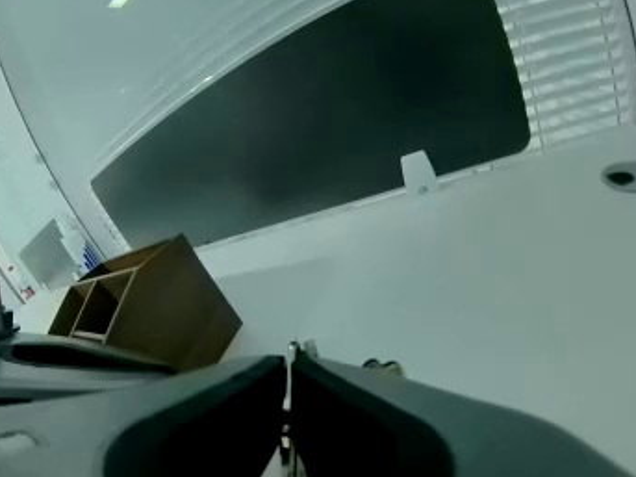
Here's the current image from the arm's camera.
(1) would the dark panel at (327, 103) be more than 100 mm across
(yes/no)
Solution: Yes
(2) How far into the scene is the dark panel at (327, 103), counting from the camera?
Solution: Around 360 mm
